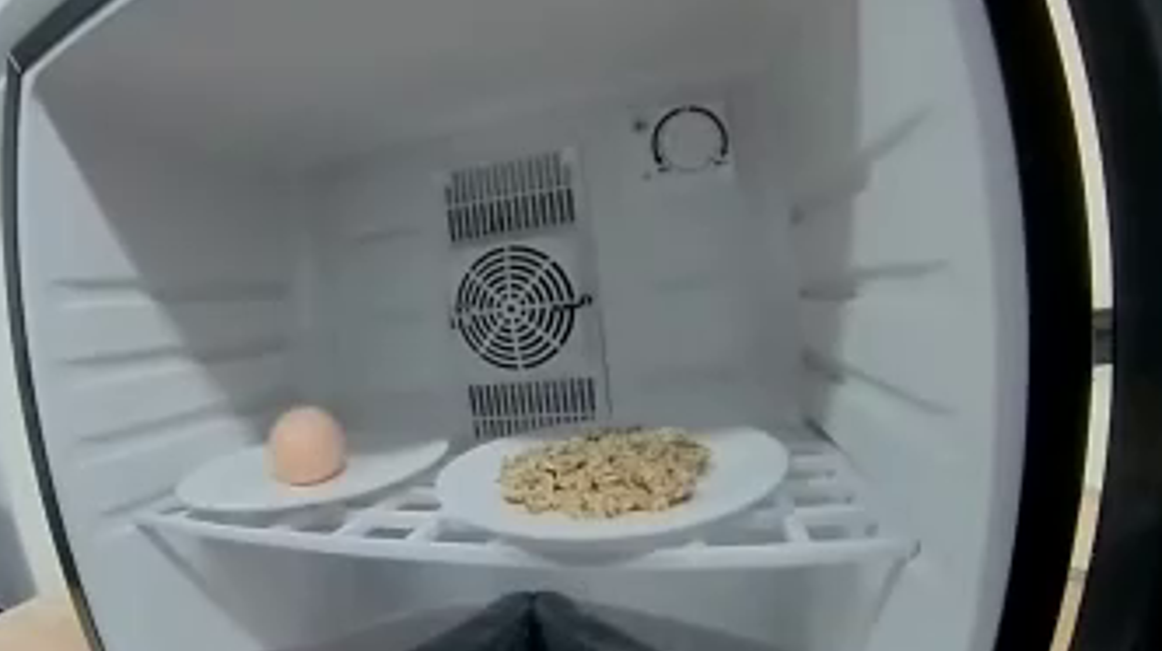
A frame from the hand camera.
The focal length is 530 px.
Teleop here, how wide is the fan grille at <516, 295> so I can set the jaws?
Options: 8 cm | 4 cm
8 cm
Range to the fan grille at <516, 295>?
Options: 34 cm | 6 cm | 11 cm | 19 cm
34 cm
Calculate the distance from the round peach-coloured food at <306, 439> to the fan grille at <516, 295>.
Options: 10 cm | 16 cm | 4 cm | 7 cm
16 cm
